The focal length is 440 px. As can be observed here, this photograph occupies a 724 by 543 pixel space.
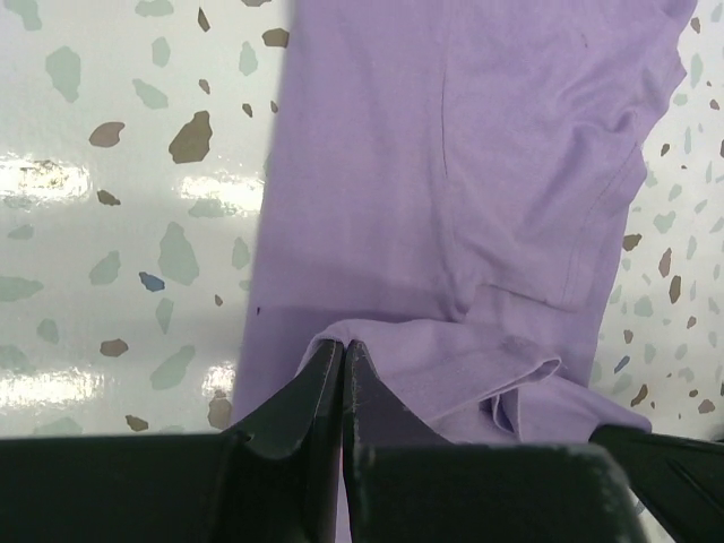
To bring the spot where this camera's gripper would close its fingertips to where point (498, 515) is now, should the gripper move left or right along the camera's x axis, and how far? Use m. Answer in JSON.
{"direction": "right", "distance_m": 0.017}

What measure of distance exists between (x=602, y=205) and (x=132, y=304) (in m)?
0.271

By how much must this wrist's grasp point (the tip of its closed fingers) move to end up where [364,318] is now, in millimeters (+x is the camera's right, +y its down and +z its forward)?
(6, -2, 78)

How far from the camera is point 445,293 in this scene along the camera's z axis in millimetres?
240

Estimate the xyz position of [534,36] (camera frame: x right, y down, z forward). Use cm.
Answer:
(9.3, -13.5, 24.7)

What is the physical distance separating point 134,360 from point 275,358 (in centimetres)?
6.1

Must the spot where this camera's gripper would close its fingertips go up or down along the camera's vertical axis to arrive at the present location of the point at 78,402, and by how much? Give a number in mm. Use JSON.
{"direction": "down", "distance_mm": 29}

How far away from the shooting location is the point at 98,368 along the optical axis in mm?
184

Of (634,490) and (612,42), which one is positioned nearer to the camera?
(634,490)

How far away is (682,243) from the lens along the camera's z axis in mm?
314

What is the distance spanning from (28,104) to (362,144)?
0.445 ft

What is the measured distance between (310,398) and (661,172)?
12.20 inches

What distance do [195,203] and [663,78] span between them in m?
0.302

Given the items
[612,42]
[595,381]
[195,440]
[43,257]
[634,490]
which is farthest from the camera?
[595,381]

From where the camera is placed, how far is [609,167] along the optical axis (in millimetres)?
277

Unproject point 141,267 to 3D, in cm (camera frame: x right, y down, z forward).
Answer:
(-9.7, -0.3, 18.6)

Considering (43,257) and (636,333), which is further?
(636,333)

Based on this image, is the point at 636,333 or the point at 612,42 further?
the point at 636,333

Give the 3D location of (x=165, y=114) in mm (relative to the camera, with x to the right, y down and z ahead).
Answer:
(-85, -67, 183)

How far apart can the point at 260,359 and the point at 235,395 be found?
0.020 metres

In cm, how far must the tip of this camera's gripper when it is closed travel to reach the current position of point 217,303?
8.0

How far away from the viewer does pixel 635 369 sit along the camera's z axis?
0.310 m

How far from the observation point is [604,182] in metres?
0.277

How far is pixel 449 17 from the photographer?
0.741 ft

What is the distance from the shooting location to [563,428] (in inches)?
9.20

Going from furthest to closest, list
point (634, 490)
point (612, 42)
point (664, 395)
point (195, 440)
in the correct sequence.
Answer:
point (664, 395) > point (612, 42) > point (634, 490) > point (195, 440)

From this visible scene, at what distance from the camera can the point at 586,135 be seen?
269 millimetres
